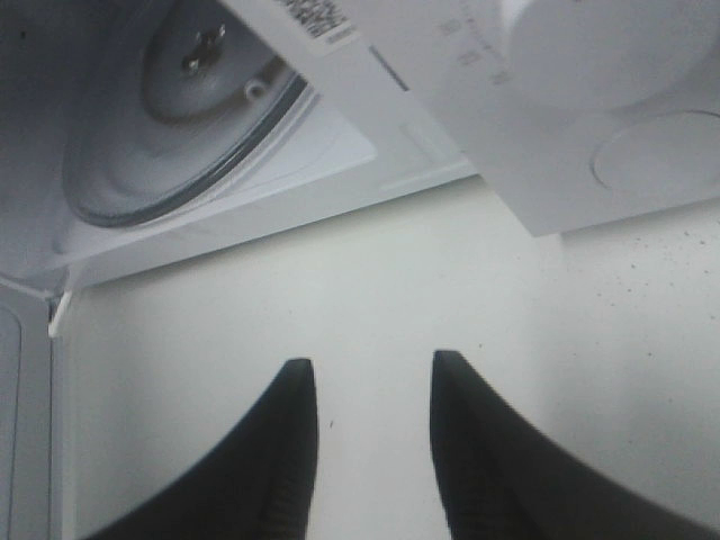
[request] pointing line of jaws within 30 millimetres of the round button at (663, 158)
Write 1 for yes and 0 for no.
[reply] 0
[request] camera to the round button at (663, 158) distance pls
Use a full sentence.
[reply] The estimated depth of the round button at (663, 158) from the camera is 136 millimetres.
